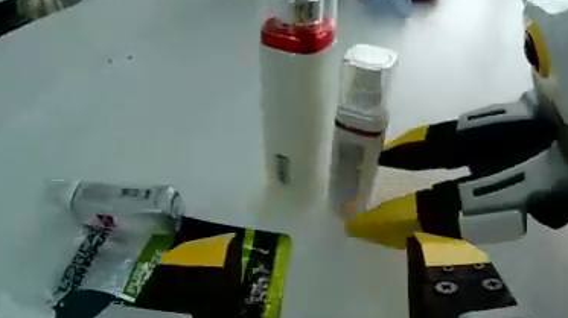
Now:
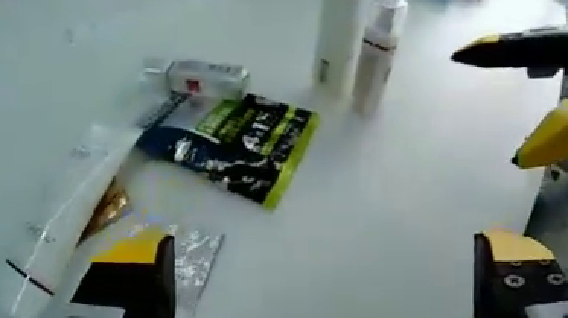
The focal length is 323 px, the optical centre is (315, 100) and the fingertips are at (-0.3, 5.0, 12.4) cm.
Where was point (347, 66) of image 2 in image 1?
[317, 158]
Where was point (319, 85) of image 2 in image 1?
[279, 187]
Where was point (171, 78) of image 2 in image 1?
[79, 211]
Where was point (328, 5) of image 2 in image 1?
[272, 75]
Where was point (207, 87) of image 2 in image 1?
[125, 221]
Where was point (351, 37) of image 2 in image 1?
[314, 116]
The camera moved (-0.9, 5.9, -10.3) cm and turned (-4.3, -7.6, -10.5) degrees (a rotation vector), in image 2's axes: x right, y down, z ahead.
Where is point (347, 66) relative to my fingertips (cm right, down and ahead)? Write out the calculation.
Same point in image 1: (317, 158)
Lens distortion: small
Without the rotation = (317, 158) rotated by (4.3, 7.6, 10.5) degrees = (351, 137)
Disparity in y = 137 - 66 = 71 px
Pixels from centre = 137 - 100 = 37 px
Depth = (focal length * move down - pixels from centre * move ahead) / disparity = (323 * 5.9 - 37 * (-10.3)) / 71 = (1905.7 - (-381.1)) / 71 = 2286.8 / 71 = 32.2 cm
Right of the camera = (x - centre x) * depth / focal length = (347 - 315) * 32.2 / 323 = 3.2 cm
Down from the camera = (y - centre y) * depth / focal length = (66 - 100) * 32.2 / 323 = -3.4 cm
From the fingertips = (right, down, depth) - fingertips = (3.2, -3.4, 32.2) - (-0.3, 5.0, 12.4) = (3.5, -8.4, 19.8) cm
Between the fingers? no
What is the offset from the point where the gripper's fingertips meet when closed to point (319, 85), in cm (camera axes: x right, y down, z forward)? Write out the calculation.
Same point in image 1: (279, 187)
Lens distortion: small
Without the rotation = (279, 187) rotated by (4.3, 7.6, 10.5) degrees = (309, 157)
Disparity in y = 157 - 85 = 72 px
Pixels from centre = 157 - 100 = 57 px
Depth = (focal length * move down - pixels from centre * move ahead) / disparity = (323 * 5.9 - 57 * (-10.3)) / 72 = (1905.7 - (-587.1)) / 72 = 2492.8 / 72 = 34.6 cm
Right of the camera = (x - centre x) * depth / focal length = (319 - 315) * 34.6 / 323 = 0.4 cm
Down from the camera = (y - centre y) * depth / focal length = (85 - 100) * 34.6 / 323 = -1.6 cm
From the fingertips = (right, down, depth) - fingertips = (0.4, -1.6, 34.6) - (-0.3, 5.0, 12.4) = (0.7, -6.6, 22.2) cm
Between the fingers? no
